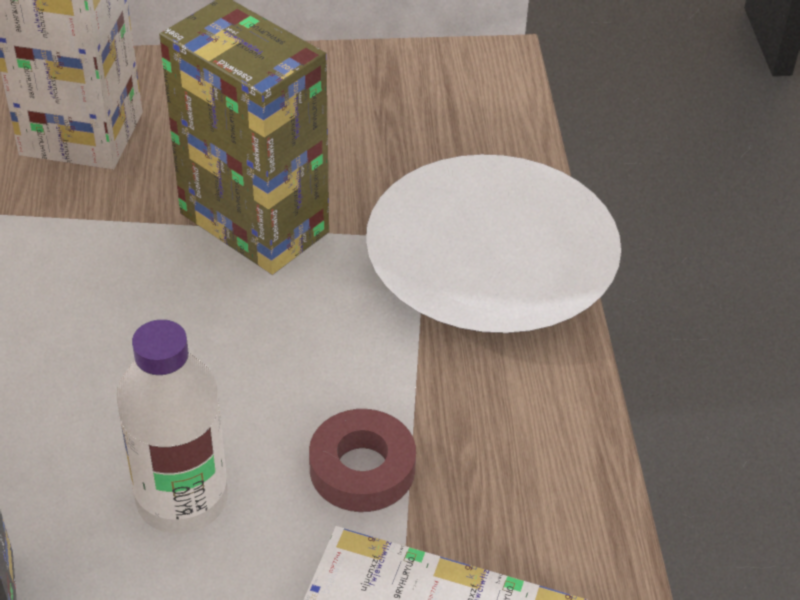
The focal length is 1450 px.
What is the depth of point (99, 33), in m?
1.031
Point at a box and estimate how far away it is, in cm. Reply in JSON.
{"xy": [248, 131], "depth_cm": 95.0}
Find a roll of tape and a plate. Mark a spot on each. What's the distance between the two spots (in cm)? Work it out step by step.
Roll of tape: at (357, 483), depth ≈ 88.8 cm
Plate: at (493, 243), depth ≈ 105.7 cm
Difference in the image plane ≈ 18.0 cm
Depth difference = 105.7 - 88.8 = 16.9 cm
Total distance = sqrt(difference in the image plane^2 + depth difference^2) = sqrt(18.0^2 + 16.9^2) = 24.7 cm
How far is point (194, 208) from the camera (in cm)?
105.7
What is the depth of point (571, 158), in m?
2.171
